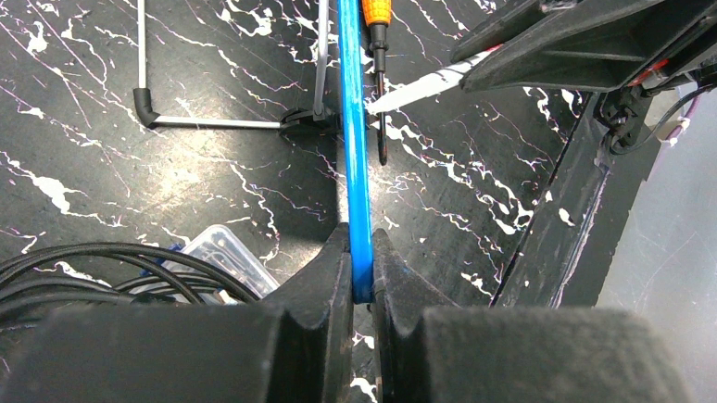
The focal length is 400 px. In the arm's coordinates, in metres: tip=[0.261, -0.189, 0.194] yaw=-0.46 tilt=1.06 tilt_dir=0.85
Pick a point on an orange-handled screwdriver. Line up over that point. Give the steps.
Orange-handled screwdriver: pixel (376, 14)
Where the gripper would land: (271, 234)
Gap right in the picture ≈ 0.074 m
Gap up in the picture ≈ 0.180 m
Picture right, in the arm's axes = (cos(yaw), sin(yaw)) = (cos(-0.46), sin(-0.46)) = (0.896, -0.444)
Picture up, in the arm's axes = (-sin(yaw), cos(yaw)) = (0.444, 0.896)
Move = gap right × picture right + gap up × picture up = 0.074 × (0.896, -0.444) + 0.180 × (0.444, 0.896) = (0.146, 0.128) m
Goal = tip + move = (0.261, -0.189) + (0.146, 0.128) = (0.407, -0.061) m
Length of the move = √(0.146² + 0.128²) = 0.194 m
Already lined up (within 0.02 m)? 0.194 ≥ 0.02, so no
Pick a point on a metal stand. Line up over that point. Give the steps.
Metal stand: pixel (143, 107)
Where the gripper would land: (271, 234)
Gap right in the picture ≈ -0.093 m
Gap up in the picture ≈ 0.088 m
Picture right, in the arm's axes = (cos(yaw), sin(yaw)) = (cos(-0.46), sin(-0.46)) = (0.896, -0.444)
Picture up, in the arm's axes = (-sin(yaw), cos(yaw)) = (0.444, 0.896)
Move = gap right × picture right + gap up × picture up = -0.093 × (0.896, -0.444) + 0.088 × (0.444, 0.896) = (-0.044, 0.120) m
Goal = tip + move = (0.261, -0.189) + (-0.044, 0.120) = (0.217, -0.069) m
Length of the move = √((-0.044)² + 0.120²) = 0.128 m
Already lined up (within 0.02 m)? 0.128 ≥ 0.02, so no
